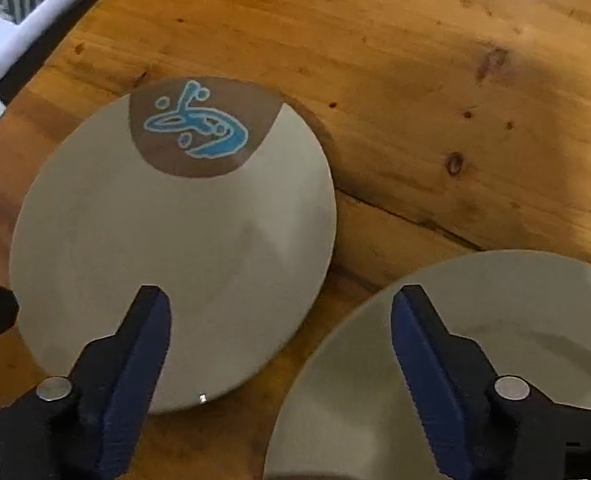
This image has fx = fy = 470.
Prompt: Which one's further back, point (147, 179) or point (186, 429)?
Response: Point (147, 179)

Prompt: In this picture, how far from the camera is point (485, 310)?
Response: 14.8 centimeters

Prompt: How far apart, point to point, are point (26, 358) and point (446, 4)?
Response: 28.0 centimeters

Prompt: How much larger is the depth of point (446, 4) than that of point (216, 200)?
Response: 2.9 centimeters

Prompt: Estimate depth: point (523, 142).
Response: 18.4 centimeters

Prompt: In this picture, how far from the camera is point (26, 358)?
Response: 19.4 centimeters

